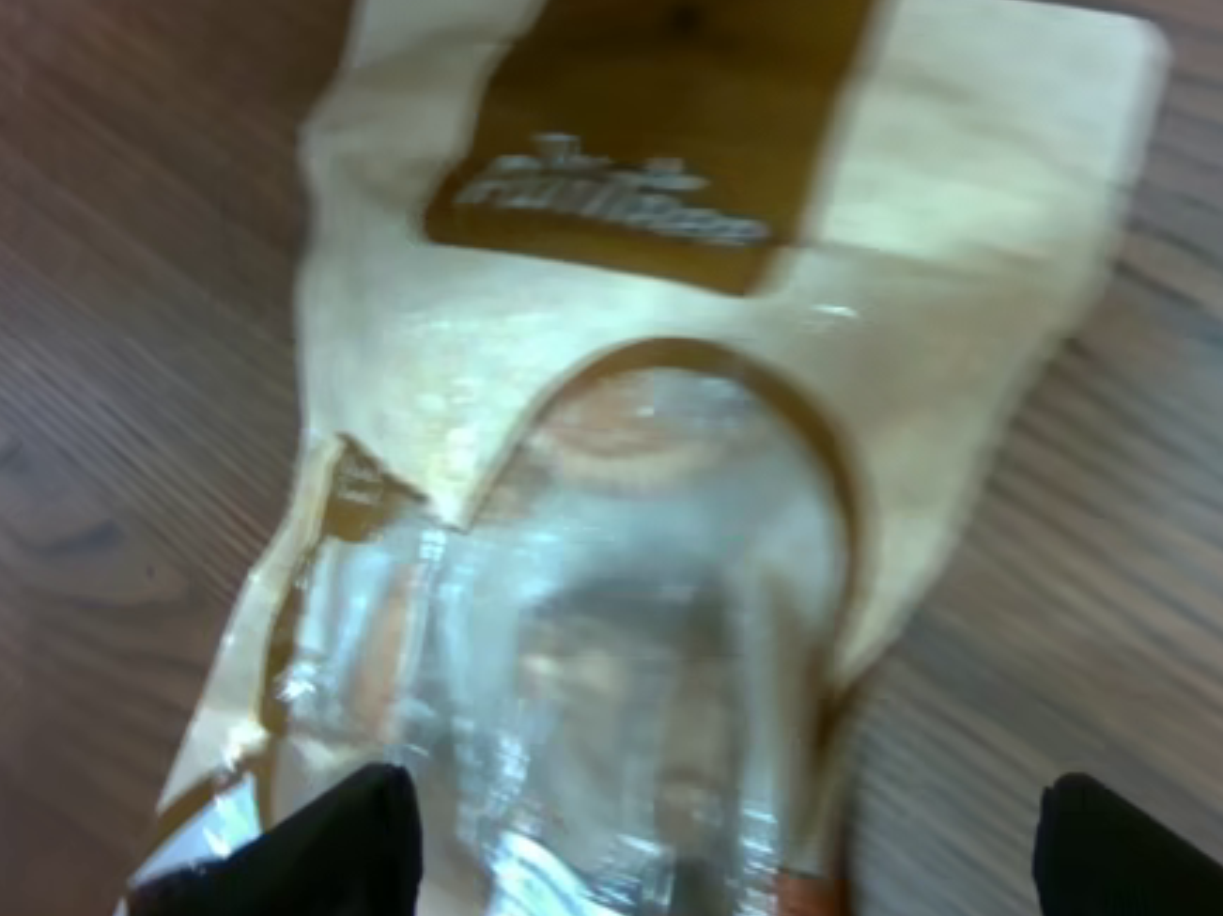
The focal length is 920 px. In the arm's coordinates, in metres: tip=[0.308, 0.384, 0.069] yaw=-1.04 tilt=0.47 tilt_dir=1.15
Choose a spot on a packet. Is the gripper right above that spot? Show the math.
Packet: pixel (717, 207)
Where the gripper would land: (851, 659)
Gap right in the picture ≈ -0.019 m
Gap up in the picture ≈ 0.077 m
Picture right, in the arm's axes = (cos(yaw), sin(yaw)) = (cos(-1.04), sin(-1.04)) = (0.506, -0.862)
Picture up, in the arm's axes = (-sin(yaw), cos(yaw)) = (0.862, 0.506)
Move = gap right × picture right + gap up × picture up = -0.019 × (0.506, -0.862) + 0.077 × (0.862, 0.506) = (0.057, 0.055) m
Goal = tip + move = (0.308, 0.384) + (0.057, 0.055) = (0.365, 0.439) m
Distance to move = √(0.057² + 0.055²) = 0.079 m
Lined up (within 0.02 m)? 0.079 ≥ 0.02, so no
